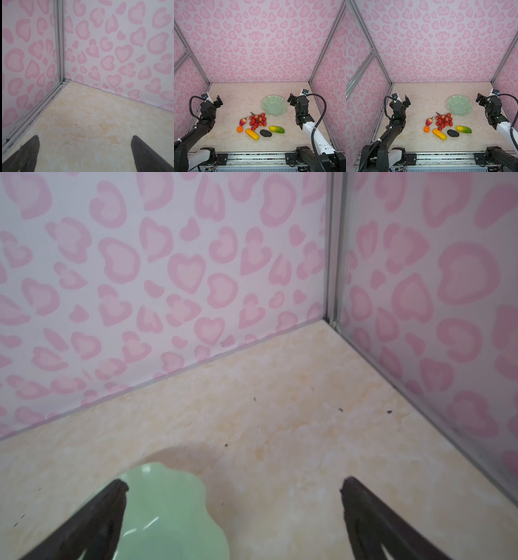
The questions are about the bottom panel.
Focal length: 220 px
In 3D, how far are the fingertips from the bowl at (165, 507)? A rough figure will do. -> 0.26 m.
